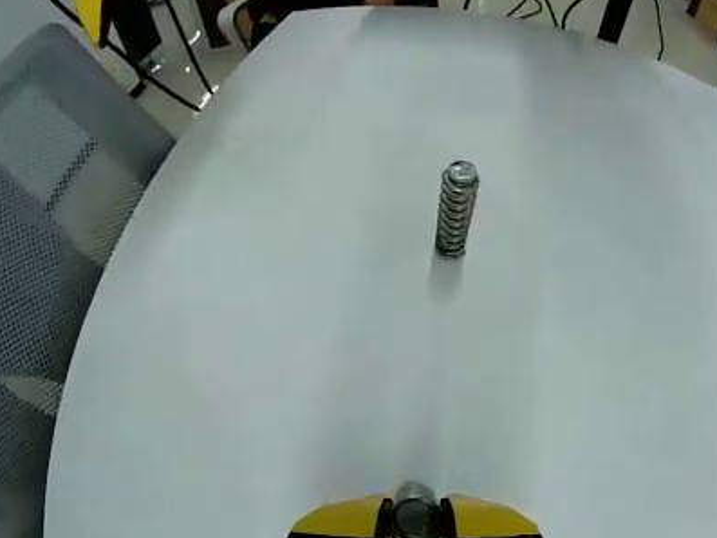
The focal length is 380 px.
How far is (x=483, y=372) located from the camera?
161 millimetres

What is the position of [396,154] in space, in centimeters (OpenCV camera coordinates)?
(2.3, -7.4, 23.8)

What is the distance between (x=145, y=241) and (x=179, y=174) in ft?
0.195

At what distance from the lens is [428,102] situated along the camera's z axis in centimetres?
26.8

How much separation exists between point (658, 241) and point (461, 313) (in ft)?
0.474

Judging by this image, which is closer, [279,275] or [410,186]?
[279,275]

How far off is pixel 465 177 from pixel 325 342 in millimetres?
96

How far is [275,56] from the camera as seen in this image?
1.119 ft

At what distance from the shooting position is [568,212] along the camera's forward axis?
7.99 inches

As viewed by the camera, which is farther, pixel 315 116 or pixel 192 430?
pixel 315 116

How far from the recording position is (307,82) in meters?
0.301

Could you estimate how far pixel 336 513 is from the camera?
0.292 feet

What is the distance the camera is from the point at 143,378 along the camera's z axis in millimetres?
180

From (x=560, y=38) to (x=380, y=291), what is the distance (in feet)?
1.250

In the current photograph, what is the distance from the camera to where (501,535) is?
0.227 feet

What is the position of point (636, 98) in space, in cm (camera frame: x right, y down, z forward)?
(25.5, -18.1, 27.1)

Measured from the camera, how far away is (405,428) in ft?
0.499

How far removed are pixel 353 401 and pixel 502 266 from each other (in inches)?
4.00

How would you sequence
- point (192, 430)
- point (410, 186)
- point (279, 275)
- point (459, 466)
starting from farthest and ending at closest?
point (410, 186) → point (279, 275) → point (192, 430) → point (459, 466)

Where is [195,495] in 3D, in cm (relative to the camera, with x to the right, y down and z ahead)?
(-8.1, 10.1, 14.6)

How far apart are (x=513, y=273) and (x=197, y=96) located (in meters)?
2.118

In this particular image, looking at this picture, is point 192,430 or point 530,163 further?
point 530,163

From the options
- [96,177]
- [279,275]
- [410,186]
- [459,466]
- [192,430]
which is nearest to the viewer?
[459,466]
